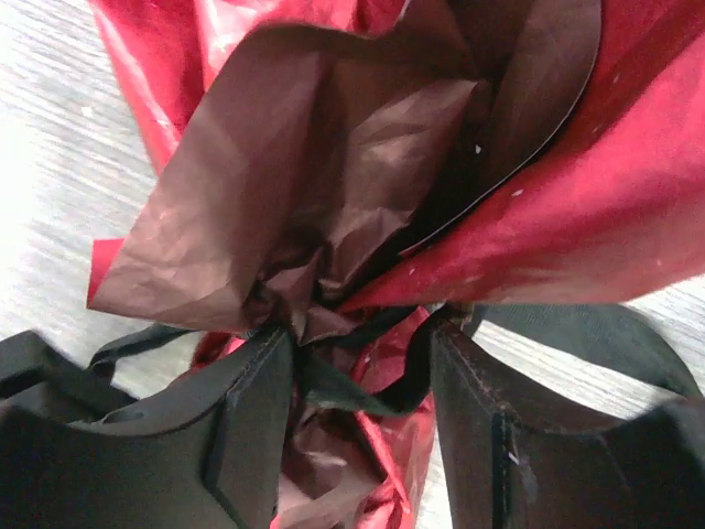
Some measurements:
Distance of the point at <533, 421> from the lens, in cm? That's 7 centimetres.
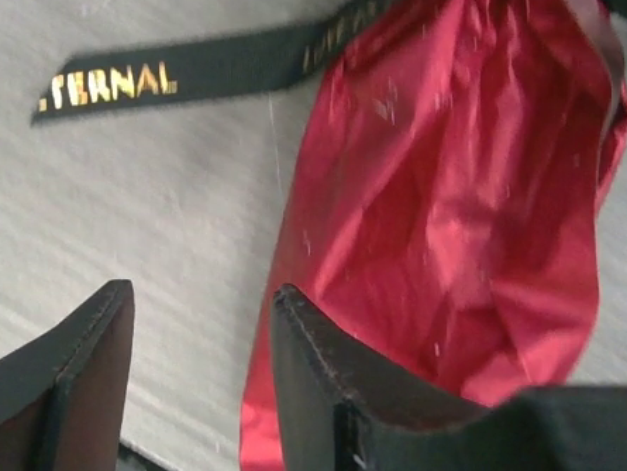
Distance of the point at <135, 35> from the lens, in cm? That's 23 centimetres.
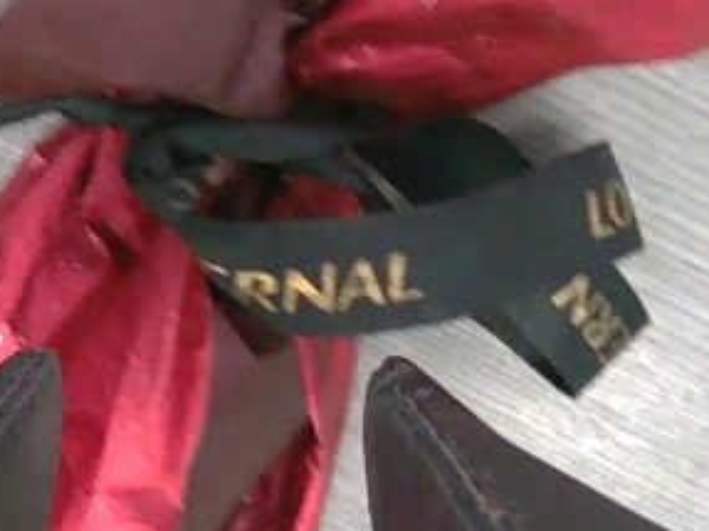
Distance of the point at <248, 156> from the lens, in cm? That's 19 centimetres.
